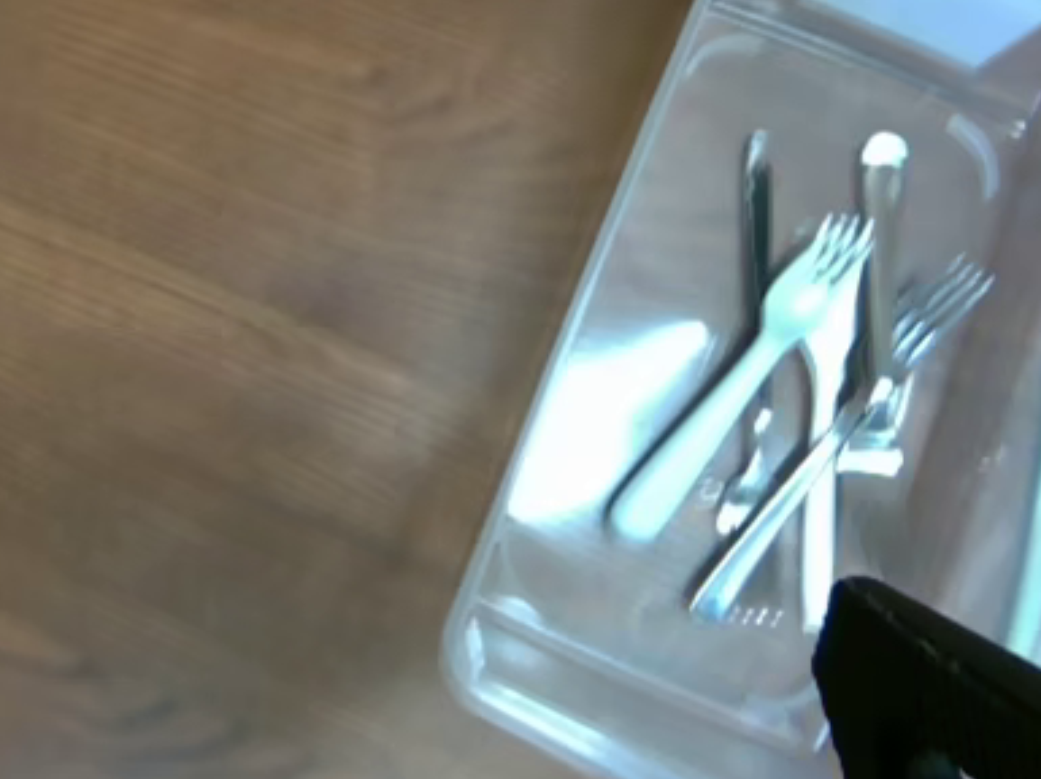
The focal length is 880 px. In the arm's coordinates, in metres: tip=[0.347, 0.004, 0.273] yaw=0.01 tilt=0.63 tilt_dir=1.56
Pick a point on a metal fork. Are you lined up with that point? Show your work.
Metal fork: at (950, 296)
Going straight down, the gripper lands at: (383, 490)
Error right in the picture ≈ 0.247 m
Error up in the picture ≈ 0.086 m
Picture right, in the arm's axes = (cos(yaw), sin(yaw)) = (cos(0.01), sin(0.01)) = (1.000, 0.010)
Picture up, in the arm's axes = (-sin(yaw), cos(yaw)) = (-0.010, 1.000)
Move = error right * picture right + error up * picture up = 0.247 * (1.000, 0.010) + 0.086 * (-0.010, 1.000) = (0.246, 0.088) m
Target = tip + move = (0.347, 0.004) + (0.246, 0.088) = (0.593, 0.092) m
Length of the move = sqrt(0.246^2 + 0.088^2) = 0.261 m
Lined up (within 0.02 m)? 0.261 >= 0.02, so no
